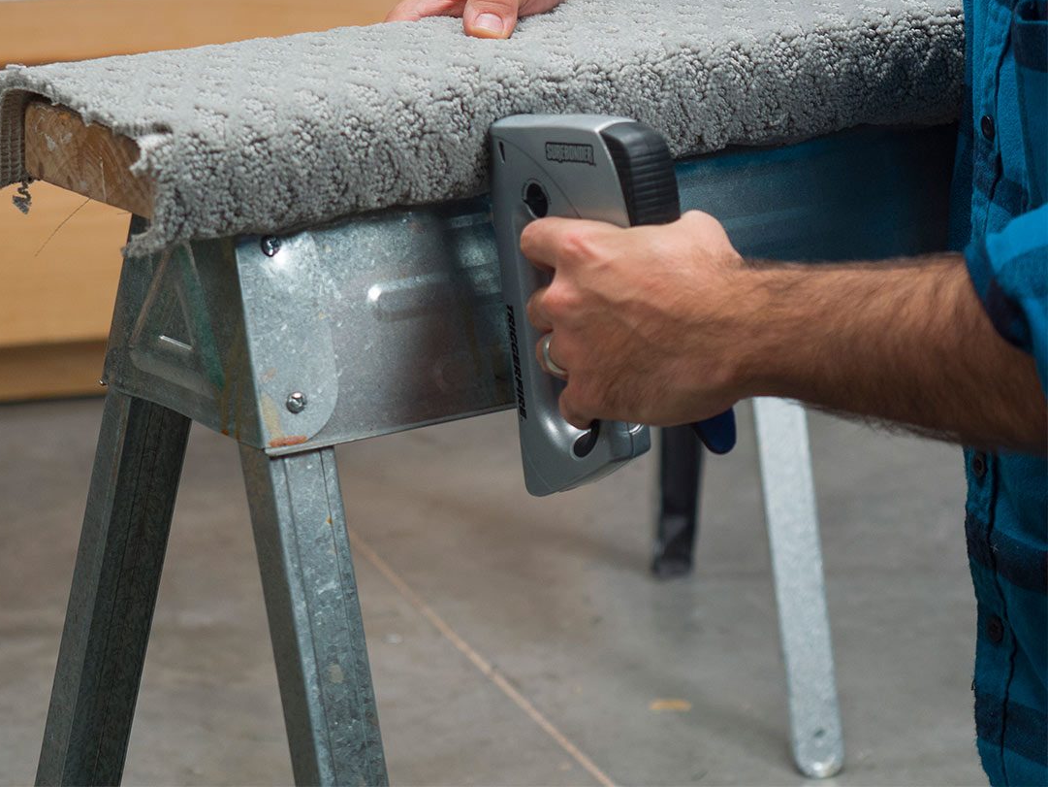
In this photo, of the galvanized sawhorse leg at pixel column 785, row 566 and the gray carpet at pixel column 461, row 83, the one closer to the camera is the gray carpet.
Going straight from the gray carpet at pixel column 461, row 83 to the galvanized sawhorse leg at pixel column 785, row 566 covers 79.0 centimetres.
